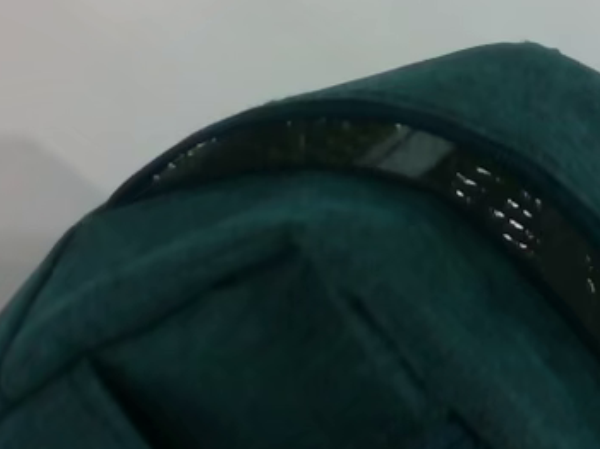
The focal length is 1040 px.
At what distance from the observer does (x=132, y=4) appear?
37.3cm

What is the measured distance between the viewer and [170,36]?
377mm

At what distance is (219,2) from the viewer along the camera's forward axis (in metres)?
0.399

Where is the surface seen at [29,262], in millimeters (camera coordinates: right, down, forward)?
(-78, 11, 307)

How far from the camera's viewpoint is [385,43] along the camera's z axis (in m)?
0.450

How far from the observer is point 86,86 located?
346mm

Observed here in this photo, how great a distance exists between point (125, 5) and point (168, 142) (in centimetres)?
5.3

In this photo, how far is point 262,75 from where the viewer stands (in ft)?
1.303

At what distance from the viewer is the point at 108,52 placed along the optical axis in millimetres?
358

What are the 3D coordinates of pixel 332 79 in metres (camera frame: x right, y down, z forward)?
(0.013, -0.058, 0.419)

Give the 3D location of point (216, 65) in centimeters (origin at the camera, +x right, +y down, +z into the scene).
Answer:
(-3.0, -5.8, 38.5)

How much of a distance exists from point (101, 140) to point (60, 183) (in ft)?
0.077

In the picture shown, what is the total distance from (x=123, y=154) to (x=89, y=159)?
0.51 inches

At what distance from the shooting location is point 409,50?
458 millimetres

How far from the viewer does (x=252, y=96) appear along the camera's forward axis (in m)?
0.389
